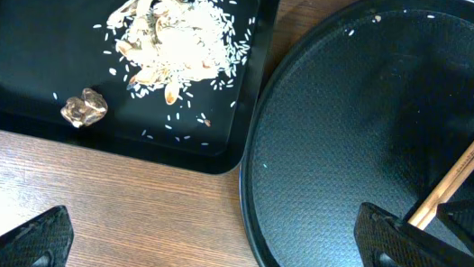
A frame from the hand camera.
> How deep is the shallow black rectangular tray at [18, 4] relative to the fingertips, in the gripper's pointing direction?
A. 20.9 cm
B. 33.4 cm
A
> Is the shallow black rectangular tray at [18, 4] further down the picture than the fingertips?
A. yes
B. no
B
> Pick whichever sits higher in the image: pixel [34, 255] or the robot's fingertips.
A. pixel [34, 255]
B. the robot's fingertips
B
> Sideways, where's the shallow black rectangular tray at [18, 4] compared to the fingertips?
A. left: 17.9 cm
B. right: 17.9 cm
A
